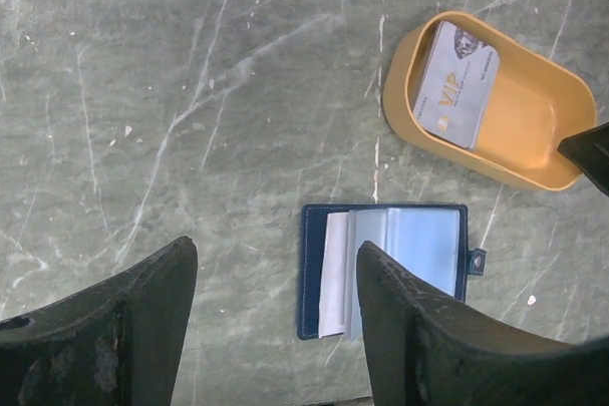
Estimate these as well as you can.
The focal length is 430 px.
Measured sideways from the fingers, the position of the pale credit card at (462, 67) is 5 inches to the right.
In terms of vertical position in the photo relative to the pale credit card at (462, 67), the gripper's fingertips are further down.
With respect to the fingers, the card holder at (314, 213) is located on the right.
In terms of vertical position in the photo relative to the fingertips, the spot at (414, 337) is further down.
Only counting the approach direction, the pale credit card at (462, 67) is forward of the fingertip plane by 8 inches.
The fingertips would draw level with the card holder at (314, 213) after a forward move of 4 inches.
